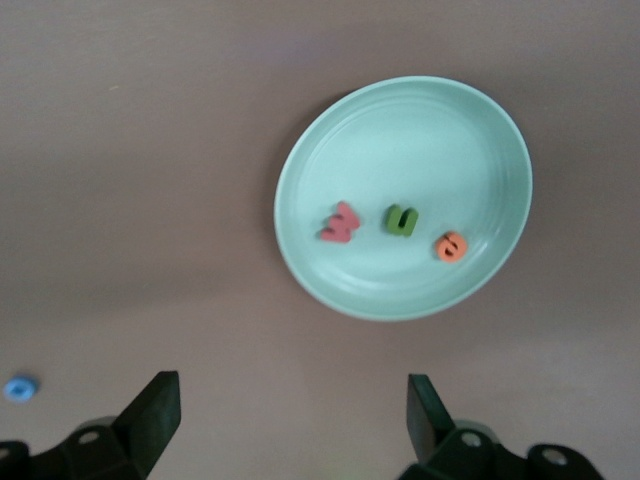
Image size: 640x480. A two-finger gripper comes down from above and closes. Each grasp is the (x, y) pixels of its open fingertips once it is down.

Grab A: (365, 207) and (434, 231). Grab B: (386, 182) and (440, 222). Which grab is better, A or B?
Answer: A

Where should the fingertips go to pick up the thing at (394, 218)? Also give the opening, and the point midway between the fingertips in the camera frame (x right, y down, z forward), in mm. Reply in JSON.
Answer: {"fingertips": [[376, 235], [428, 202]], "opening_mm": 51, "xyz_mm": [66, -19, 324]}

